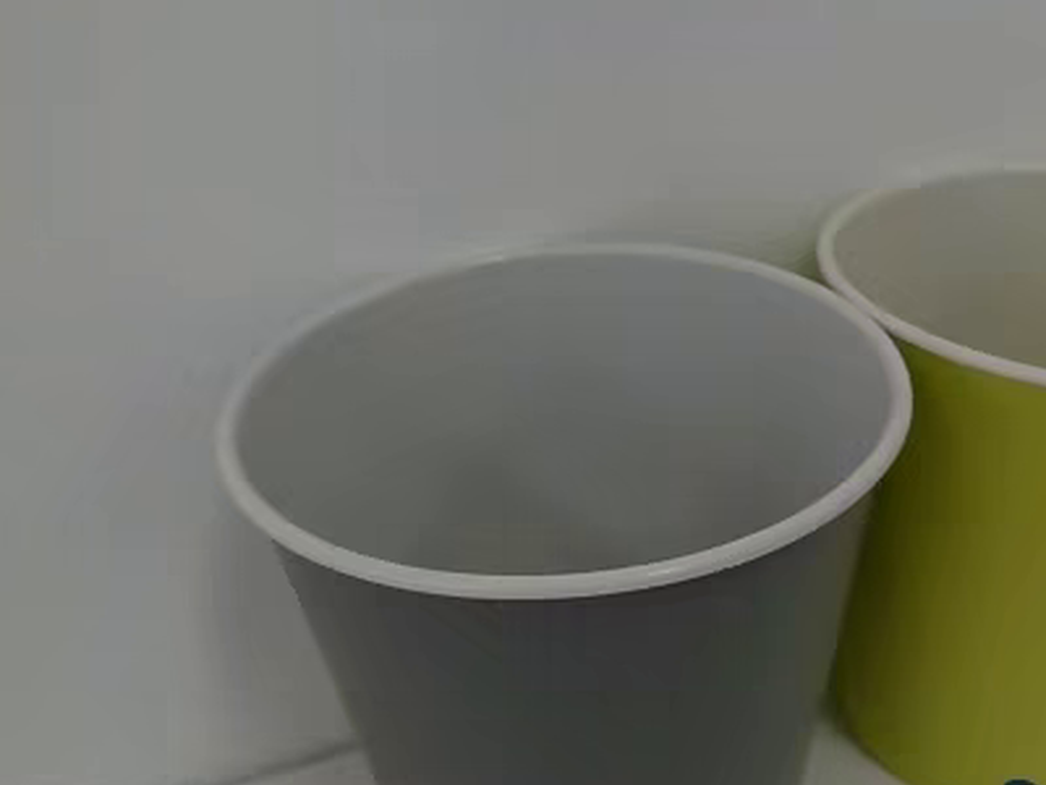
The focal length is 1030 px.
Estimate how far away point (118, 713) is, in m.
0.443
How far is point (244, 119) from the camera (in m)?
0.341
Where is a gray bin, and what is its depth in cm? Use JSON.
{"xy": [587, 595], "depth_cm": 23.8}
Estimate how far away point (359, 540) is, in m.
0.381
